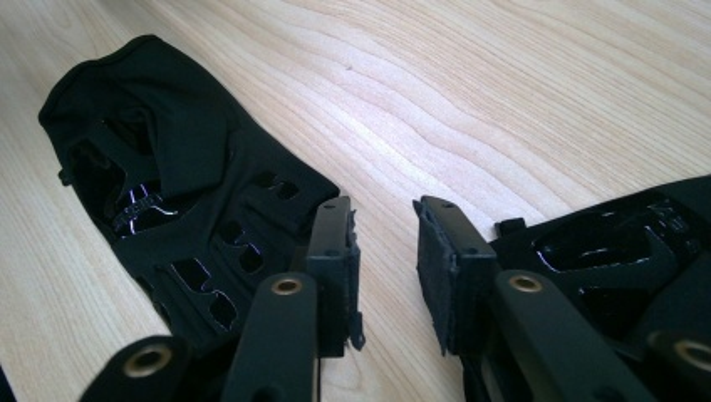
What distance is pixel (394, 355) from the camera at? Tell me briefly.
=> About 156 mm from the camera.
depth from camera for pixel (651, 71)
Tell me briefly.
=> Roughly 200 mm from the viewpoint.
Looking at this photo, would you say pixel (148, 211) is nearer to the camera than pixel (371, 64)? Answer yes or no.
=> yes
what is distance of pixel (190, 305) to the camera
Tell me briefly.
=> Roughly 158 mm.
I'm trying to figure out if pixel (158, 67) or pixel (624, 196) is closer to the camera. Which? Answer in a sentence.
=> The nearer one is pixel (624, 196).
